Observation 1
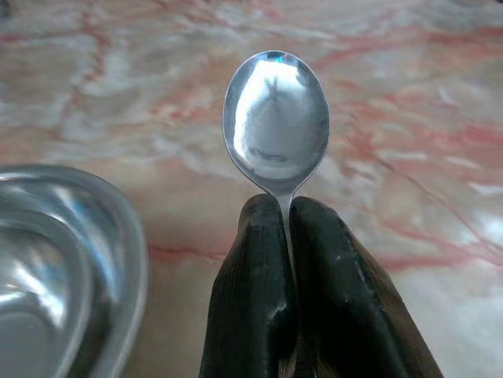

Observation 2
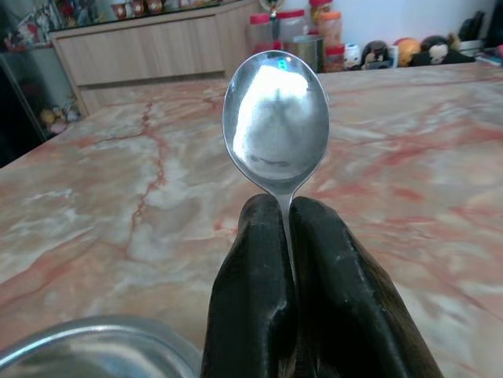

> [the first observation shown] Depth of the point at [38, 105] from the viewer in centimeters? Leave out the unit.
31.3
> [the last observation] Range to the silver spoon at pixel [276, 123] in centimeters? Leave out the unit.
12.0
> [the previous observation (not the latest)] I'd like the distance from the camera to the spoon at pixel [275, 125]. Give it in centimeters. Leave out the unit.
12.0
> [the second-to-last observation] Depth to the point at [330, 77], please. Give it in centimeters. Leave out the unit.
32.0
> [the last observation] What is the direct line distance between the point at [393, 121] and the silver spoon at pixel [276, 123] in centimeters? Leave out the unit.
38.8
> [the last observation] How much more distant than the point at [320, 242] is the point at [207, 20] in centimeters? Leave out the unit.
75.9
